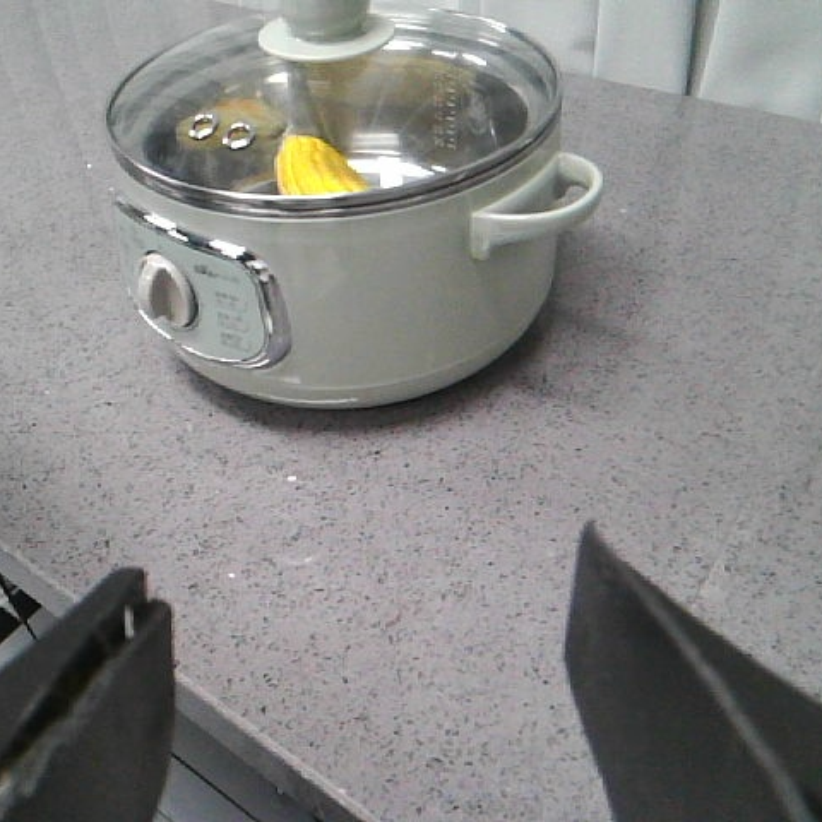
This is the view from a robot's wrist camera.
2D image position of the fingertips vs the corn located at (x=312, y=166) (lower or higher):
Lower
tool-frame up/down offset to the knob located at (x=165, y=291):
29 mm down
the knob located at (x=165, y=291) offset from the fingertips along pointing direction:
305 mm
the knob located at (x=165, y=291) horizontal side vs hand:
Left
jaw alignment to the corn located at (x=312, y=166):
22 mm to the left, then 29 mm up
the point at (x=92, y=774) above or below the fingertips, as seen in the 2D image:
Below
